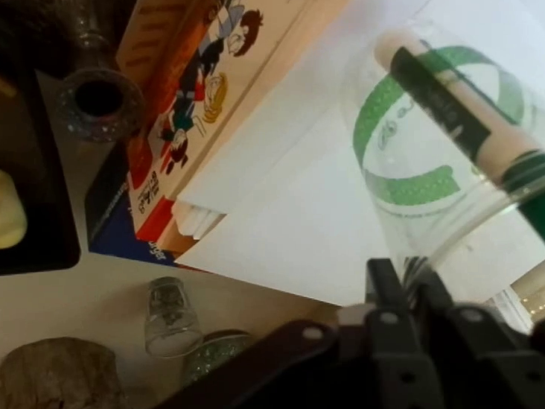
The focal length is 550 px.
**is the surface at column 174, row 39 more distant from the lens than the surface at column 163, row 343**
No.

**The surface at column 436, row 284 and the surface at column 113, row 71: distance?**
~7.0 inches.

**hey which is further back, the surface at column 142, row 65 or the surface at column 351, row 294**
The surface at column 351, row 294.

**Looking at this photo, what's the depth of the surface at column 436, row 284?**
~5.7 inches.

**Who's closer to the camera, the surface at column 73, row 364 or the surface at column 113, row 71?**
The surface at column 113, row 71.

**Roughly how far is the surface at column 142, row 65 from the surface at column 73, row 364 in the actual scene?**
~13.6 inches.

